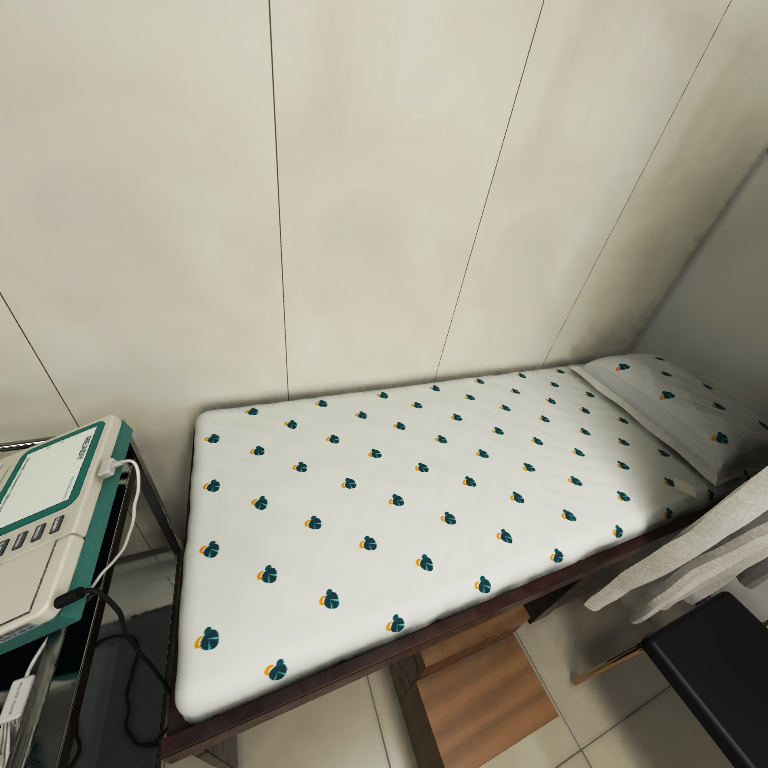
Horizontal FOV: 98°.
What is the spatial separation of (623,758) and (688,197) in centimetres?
189.0

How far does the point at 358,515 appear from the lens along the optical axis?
0.769 metres

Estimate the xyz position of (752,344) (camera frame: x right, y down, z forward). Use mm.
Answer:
(1378, -148, 1233)

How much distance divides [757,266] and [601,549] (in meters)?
1.215

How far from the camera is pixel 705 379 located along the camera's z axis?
54.07 inches

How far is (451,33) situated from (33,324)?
106.0 cm

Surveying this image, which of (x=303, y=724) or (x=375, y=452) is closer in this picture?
(x=375, y=452)

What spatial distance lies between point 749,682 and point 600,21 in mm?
1685

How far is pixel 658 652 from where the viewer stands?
91.0cm

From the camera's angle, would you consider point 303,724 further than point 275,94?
Yes

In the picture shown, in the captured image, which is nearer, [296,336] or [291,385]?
[296,336]

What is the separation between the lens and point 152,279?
737 millimetres

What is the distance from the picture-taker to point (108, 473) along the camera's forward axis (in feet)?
2.001

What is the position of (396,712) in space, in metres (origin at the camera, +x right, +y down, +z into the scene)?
(0.041, 1.075, 1.079)

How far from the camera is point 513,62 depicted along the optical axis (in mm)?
726

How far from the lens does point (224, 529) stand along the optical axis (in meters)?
0.703

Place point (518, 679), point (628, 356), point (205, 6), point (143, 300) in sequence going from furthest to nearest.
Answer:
1. point (628, 356)
2. point (518, 679)
3. point (143, 300)
4. point (205, 6)

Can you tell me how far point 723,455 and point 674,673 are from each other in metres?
0.627

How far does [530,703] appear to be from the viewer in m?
0.925

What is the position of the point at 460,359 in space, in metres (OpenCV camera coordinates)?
(0.290, -0.093, 1.250)

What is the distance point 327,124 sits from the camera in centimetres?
67.8

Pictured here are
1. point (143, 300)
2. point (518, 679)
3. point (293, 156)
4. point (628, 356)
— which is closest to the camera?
point (293, 156)

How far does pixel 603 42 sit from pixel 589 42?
1.63 inches
